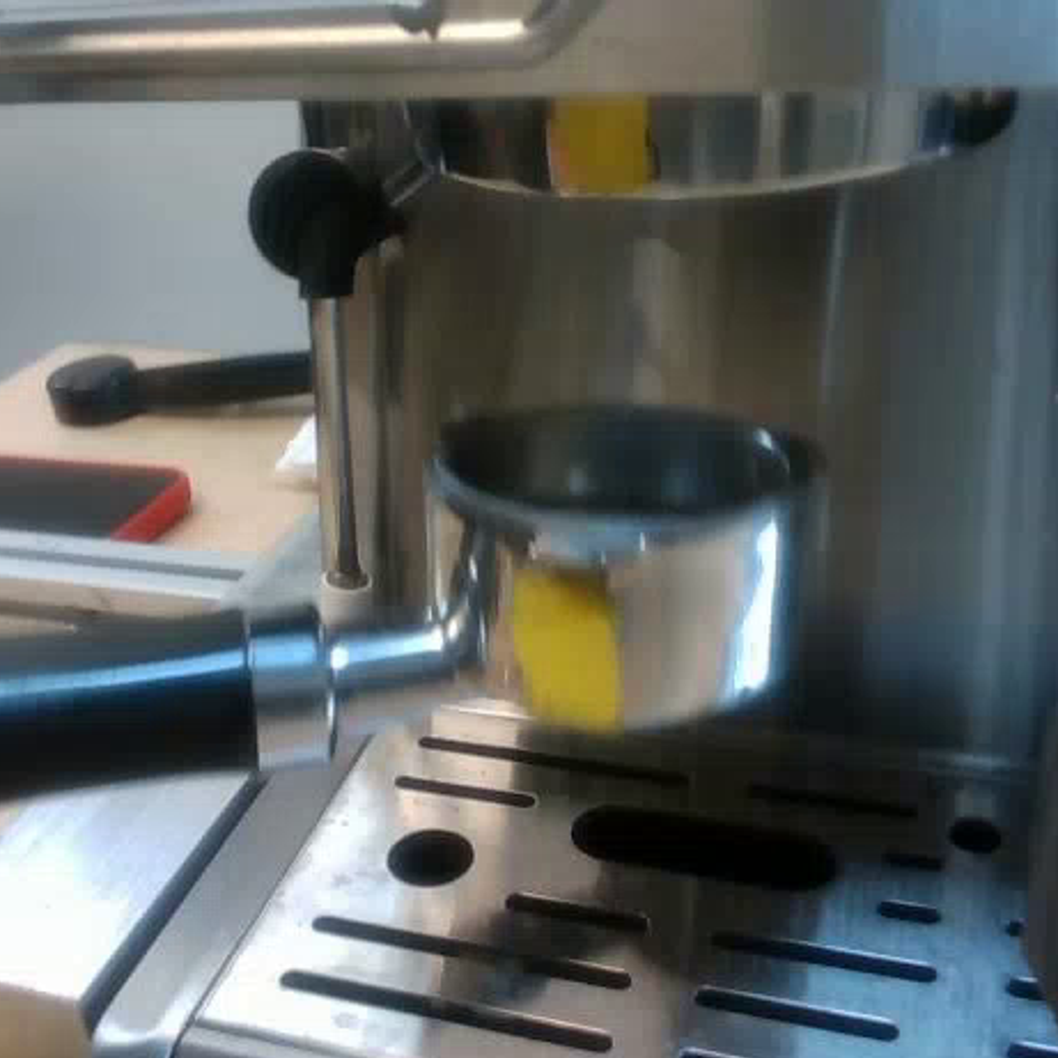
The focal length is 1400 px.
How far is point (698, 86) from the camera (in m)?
0.17
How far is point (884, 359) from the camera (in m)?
0.29
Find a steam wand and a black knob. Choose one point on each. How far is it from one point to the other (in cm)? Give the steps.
Steam wand: pixel (329, 414), depth ≈ 32.1 cm
Black knob: pixel (310, 212), depth ≈ 29.8 cm
Difference in the image plane ≈ 4.0 cm
Depth difference = 32.1 - 29.8 = 2.3 cm
Straight-line distance = sqrt(difference in the image plane^2 + depth difference^2) = sqrt(4.0^2 + 2.3^2) = 4.6 cm
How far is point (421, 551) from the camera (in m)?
0.34
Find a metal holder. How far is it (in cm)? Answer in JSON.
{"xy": [625, 574], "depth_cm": 20.6}
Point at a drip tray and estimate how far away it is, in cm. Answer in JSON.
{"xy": [671, 942], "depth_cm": 27.7}
